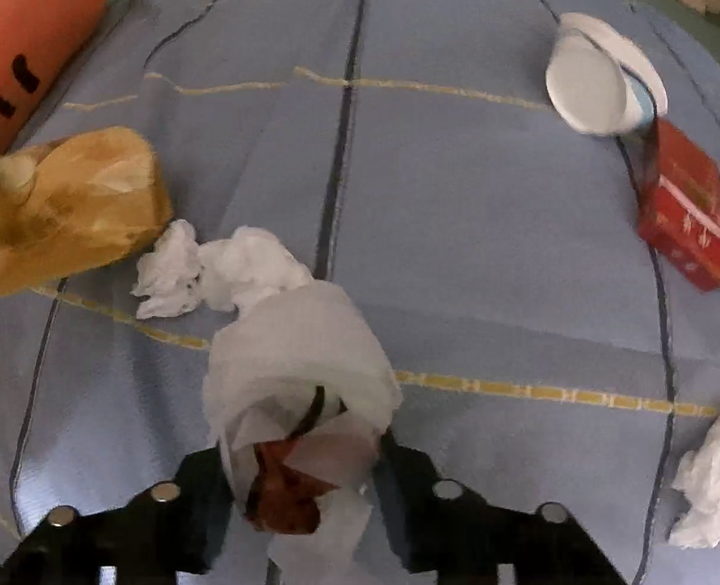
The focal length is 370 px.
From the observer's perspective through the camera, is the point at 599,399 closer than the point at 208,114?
Yes

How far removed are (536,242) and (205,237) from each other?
0.482ft

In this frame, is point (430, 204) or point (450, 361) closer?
point (450, 361)

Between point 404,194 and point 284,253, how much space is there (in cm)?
5.8

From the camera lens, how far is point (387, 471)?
3.32 inches

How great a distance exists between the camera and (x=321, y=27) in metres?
0.211

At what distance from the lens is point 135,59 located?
0.226m

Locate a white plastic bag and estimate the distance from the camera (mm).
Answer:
[303, 359], 92 mm

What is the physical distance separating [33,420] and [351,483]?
0.178m

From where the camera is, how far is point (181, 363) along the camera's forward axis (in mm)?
137

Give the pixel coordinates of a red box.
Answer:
[684, 222]

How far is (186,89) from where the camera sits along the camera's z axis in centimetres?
19.9

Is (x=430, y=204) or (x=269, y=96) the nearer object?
(x=430, y=204)

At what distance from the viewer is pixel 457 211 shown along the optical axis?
0.500 ft

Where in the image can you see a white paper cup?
(595, 85)

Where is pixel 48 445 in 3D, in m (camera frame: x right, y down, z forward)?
(-0.158, 0.075, 0.125)

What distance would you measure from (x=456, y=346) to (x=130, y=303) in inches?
5.67

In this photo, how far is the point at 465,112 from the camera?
17.3 cm

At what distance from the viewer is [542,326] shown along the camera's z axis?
13.3 centimetres

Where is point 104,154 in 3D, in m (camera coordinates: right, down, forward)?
(-0.112, -0.067, 0.129)
